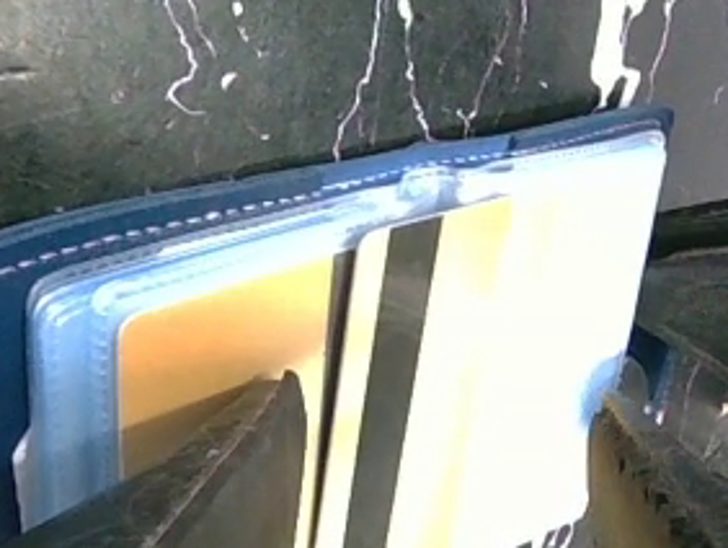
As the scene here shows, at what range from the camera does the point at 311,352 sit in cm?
15.1

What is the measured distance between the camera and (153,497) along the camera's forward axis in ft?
0.337

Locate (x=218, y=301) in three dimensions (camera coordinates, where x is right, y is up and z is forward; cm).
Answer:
(-1.9, -0.4, 13.4)

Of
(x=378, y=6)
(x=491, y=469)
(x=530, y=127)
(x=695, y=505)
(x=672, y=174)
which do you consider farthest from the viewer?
(x=672, y=174)

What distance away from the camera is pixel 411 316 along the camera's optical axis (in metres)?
0.164

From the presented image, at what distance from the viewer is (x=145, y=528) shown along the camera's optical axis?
0.307 ft

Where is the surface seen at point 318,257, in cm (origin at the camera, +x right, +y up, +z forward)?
(-0.6, 0.2, 14.4)

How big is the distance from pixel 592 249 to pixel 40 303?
4.41 inches

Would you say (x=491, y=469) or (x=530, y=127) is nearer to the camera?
(x=530, y=127)

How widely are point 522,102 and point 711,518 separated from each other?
0.105 metres

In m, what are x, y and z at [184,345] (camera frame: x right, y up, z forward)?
(-0.023, -0.009, 0.133)

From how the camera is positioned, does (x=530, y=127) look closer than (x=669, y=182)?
Yes

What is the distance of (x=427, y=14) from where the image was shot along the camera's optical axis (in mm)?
154

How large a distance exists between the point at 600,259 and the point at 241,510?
0.351 feet

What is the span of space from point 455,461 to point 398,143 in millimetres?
64

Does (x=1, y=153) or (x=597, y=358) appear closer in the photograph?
(x=1, y=153)

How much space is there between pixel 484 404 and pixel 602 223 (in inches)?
1.64

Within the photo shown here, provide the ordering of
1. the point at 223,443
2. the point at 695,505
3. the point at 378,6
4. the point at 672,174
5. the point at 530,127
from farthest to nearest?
the point at 672,174 → the point at 530,127 → the point at 378,6 → the point at 223,443 → the point at 695,505

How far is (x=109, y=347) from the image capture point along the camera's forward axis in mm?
125

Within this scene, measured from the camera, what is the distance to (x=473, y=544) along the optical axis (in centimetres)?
21.0

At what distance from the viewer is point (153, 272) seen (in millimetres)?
125

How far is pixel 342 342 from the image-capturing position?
0.155 m

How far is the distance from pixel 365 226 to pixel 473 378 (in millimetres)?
48
